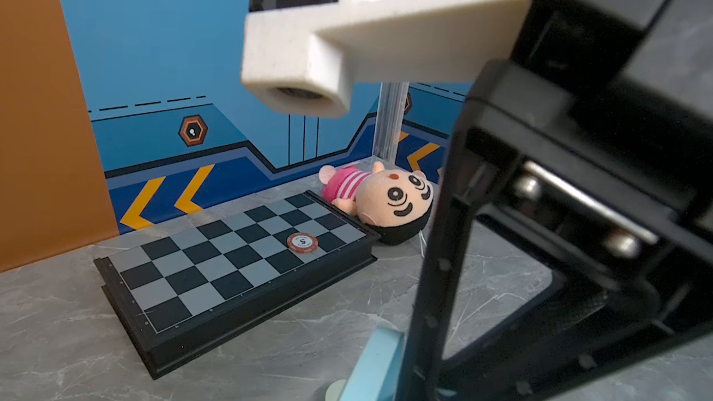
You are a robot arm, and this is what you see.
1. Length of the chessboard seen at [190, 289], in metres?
Approximately 0.312 metres.
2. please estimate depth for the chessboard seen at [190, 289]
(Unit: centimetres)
Roughly 40.8 centimetres.
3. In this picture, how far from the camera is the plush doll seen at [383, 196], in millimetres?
I'd say 535 millimetres.
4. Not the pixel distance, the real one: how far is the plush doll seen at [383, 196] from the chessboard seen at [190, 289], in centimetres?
About 28.1 centimetres, straight-line.
